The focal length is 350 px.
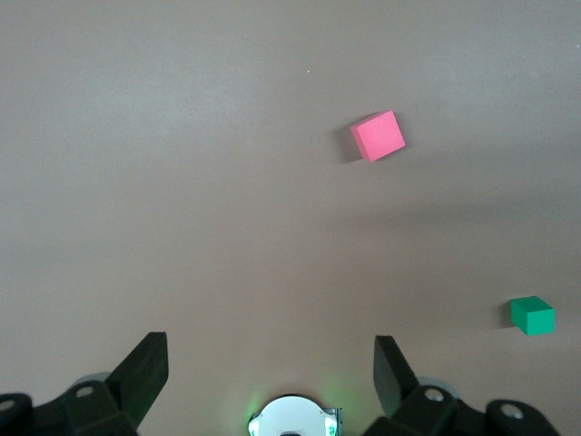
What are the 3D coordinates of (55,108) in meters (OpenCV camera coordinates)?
(-0.399, -0.191, 0.586)

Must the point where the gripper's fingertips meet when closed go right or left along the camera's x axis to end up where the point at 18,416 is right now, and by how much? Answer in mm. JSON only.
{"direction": "left", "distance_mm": 66}

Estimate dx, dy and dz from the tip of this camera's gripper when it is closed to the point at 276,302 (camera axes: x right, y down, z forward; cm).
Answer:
(-2.2, 9.2, 51.5)

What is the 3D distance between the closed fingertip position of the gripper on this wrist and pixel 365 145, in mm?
438

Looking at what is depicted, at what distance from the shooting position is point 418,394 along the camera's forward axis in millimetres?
106

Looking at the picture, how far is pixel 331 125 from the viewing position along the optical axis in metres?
0.593

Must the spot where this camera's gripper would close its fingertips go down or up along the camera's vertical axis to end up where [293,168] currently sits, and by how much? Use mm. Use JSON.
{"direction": "up", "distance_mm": 155}

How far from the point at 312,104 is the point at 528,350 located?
25.54 inches

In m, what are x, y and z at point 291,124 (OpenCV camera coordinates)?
(-0.002, -0.163, 0.593)

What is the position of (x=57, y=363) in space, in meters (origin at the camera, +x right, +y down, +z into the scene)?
(-0.483, 0.291, 0.715)

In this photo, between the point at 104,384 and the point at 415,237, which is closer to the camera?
the point at 104,384

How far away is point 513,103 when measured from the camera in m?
0.584

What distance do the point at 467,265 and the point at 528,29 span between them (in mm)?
405

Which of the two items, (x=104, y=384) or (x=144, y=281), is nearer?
(x=104, y=384)

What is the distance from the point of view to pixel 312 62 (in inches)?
22.35

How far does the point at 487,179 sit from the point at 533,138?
0.099 metres

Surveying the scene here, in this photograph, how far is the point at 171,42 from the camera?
56.0cm

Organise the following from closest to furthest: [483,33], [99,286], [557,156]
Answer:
[483,33] → [557,156] → [99,286]

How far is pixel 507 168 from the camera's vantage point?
612 mm

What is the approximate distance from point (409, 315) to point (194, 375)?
45.4cm

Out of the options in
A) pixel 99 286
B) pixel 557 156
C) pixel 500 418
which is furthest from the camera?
pixel 99 286

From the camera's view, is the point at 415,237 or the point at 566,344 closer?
the point at 415,237

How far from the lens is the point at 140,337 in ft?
2.296

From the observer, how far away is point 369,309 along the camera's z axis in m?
0.683

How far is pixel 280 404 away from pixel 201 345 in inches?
8.11

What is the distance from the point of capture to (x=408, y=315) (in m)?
0.687

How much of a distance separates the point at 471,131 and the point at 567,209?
237 millimetres
